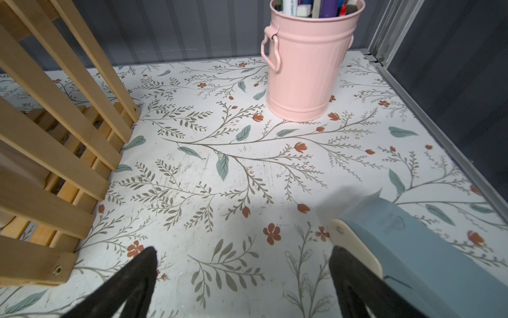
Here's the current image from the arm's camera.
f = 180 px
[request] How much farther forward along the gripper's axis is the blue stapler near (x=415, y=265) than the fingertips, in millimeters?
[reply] 8
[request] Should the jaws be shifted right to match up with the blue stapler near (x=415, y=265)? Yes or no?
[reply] yes
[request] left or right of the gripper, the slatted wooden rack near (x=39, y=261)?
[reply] left
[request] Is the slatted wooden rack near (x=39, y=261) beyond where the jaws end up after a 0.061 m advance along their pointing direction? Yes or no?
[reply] no
